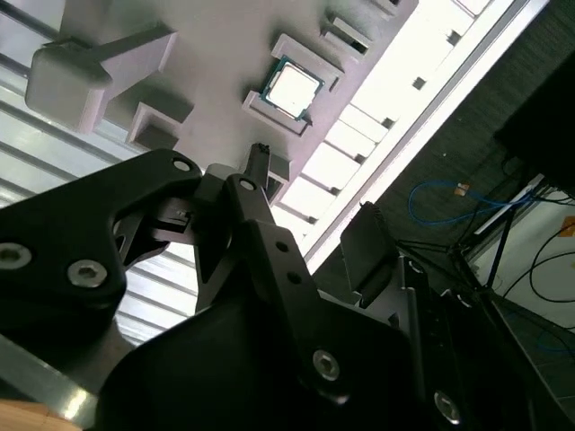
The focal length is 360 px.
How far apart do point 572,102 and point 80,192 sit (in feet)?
4.455

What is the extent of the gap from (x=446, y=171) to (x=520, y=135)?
0.250m

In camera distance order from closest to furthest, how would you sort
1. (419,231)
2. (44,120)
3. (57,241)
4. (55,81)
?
(57,241)
(55,81)
(44,120)
(419,231)

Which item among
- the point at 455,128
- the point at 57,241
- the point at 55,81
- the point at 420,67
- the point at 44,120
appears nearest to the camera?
the point at 57,241

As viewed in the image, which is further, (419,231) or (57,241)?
(419,231)

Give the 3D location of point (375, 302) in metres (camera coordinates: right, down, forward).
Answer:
(0.030, 0.030, 0.121)

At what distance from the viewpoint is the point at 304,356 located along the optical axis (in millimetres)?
63

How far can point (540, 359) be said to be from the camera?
182.5cm

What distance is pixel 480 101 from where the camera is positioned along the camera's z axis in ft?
3.729

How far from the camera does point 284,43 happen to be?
0.847ft

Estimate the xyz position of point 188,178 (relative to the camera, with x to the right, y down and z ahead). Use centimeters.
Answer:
(-2.9, -1.0, 10.5)

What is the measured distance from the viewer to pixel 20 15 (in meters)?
0.265

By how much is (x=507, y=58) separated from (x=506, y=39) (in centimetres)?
99.4

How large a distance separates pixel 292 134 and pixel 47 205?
0.241m

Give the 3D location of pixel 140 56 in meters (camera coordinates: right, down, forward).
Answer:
(-0.089, -0.096, 0.216)

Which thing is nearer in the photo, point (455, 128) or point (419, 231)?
point (455, 128)

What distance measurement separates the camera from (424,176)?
129.3cm

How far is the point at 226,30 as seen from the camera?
26.4 cm

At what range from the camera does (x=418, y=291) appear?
0.346 ft

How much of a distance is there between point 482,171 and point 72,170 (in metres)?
1.315

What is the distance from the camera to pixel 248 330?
0.071 metres

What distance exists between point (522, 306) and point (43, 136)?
1722 millimetres

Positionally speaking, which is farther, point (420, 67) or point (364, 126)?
point (364, 126)
